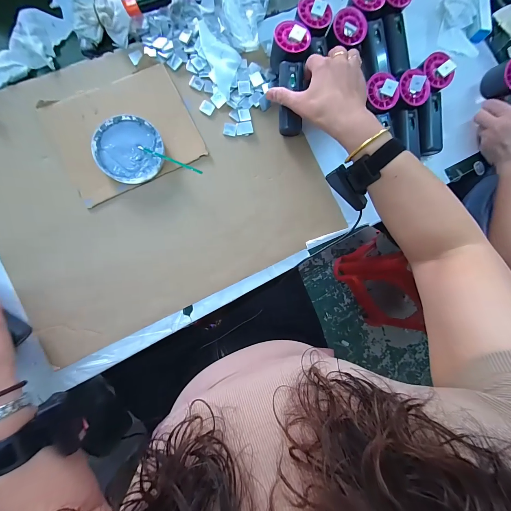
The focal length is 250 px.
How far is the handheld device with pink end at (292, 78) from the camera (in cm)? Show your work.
Edge pixels: (294, 20), (282, 135)
Physical size ≈ 19.0 cm
Apparent size = √((294 − 282)² + (135 − 20)²) = 116 px
Distance = focal length × physical size / apparent size = 250 × 19.0 / 116 = 40.9 cm
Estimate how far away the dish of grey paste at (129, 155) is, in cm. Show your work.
Edge pixels: (90, 148), (165, 149)
Physical size ≈ 11.4 cm
Apparent size = √((165 − 90)² + (149 − 148)²) = 75 px
Distance = focal length × physical size / apparent size = 250 × 11.4 / 75 = 38.0 cm
